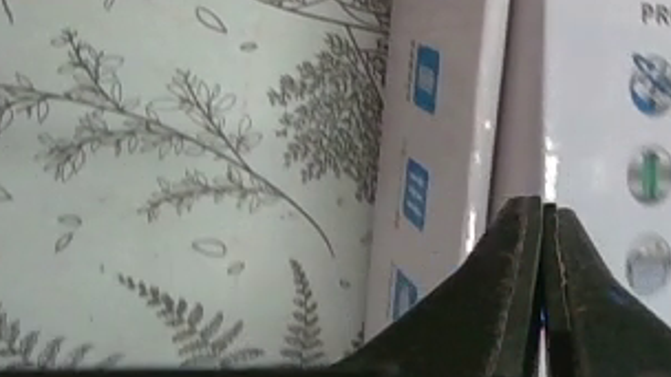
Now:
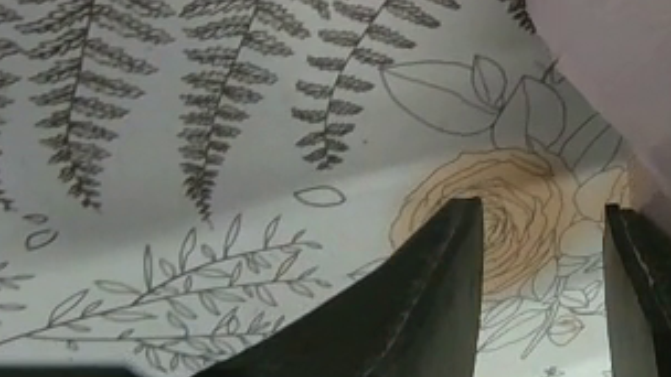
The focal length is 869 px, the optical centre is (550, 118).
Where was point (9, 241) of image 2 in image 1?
out of view
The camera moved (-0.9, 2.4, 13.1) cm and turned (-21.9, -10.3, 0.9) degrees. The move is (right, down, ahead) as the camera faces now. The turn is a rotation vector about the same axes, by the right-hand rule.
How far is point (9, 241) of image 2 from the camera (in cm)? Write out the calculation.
Same point in image 1: out of view, so can't triangulate
Estimated depth ≈ 14.2 cm
